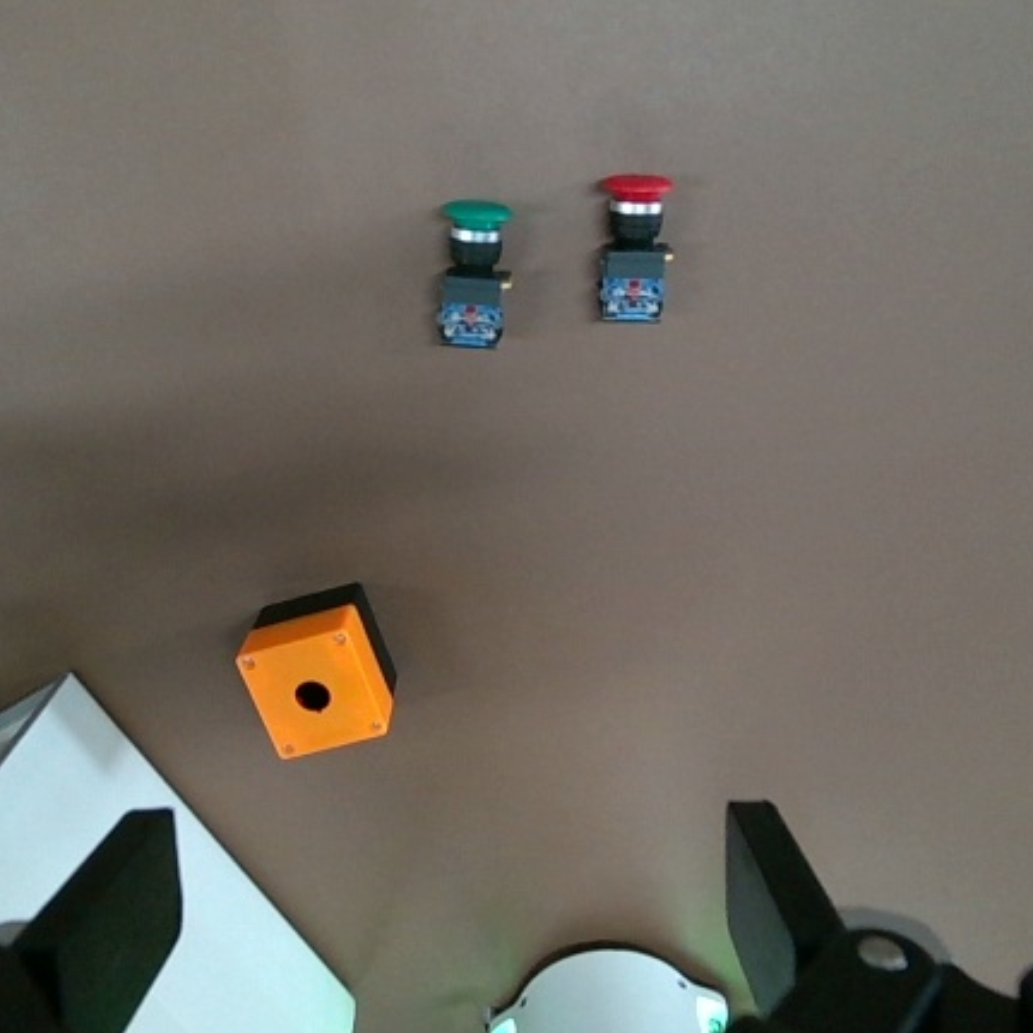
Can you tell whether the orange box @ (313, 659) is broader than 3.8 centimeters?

yes

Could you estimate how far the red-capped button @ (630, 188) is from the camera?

19.6 inches

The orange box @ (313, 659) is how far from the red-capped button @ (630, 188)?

12.8 inches

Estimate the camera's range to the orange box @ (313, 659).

21.9 inches

